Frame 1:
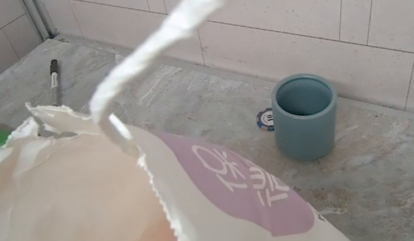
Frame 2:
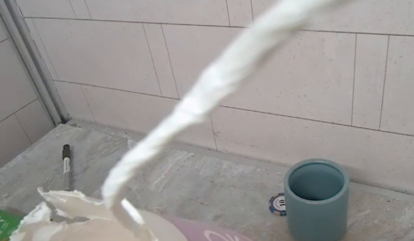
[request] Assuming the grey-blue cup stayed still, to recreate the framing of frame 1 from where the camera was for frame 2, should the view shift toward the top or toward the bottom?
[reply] Toward the bottom
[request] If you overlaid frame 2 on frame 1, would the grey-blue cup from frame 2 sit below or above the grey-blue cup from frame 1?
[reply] Below
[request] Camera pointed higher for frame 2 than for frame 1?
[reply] Yes
